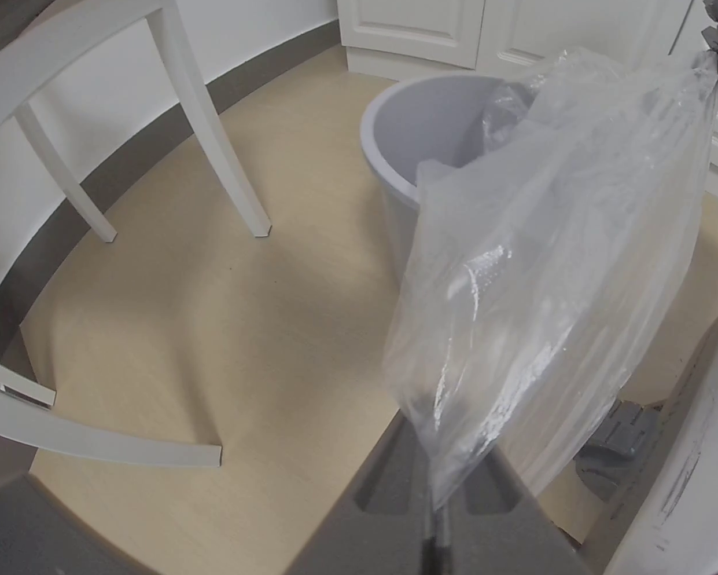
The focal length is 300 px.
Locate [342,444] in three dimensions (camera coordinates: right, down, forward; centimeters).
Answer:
(-2.5, 18.0, 33.5)

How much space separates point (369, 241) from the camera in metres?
0.460

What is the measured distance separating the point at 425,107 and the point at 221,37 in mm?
702

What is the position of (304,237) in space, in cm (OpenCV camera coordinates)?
(-8.8, -7.8, 48.1)

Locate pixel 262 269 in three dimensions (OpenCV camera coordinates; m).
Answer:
(-0.149, -0.025, 0.464)

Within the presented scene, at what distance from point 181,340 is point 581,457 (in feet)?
1.701

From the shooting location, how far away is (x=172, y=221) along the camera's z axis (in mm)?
551

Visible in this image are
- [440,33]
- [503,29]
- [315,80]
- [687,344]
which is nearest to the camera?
[687,344]

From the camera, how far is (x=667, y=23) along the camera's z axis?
0.210 m

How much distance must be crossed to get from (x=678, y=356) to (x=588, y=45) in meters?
0.609

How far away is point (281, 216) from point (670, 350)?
0.667 metres

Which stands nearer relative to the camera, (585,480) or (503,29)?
(585,480)

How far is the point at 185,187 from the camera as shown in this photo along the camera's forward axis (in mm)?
597

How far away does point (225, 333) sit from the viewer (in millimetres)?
422

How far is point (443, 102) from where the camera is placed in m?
0.277

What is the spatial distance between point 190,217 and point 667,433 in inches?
27.60

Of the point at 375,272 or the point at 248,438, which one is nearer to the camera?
the point at 248,438

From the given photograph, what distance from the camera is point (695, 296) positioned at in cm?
30.9

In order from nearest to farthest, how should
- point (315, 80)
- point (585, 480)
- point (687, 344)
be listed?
point (585, 480) → point (687, 344) → point (315, 80)

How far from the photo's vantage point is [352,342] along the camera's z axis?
1.278 ft

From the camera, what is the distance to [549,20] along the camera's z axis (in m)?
0.360

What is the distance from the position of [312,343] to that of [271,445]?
0.134 metres

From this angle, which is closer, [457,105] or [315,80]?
[457,105]
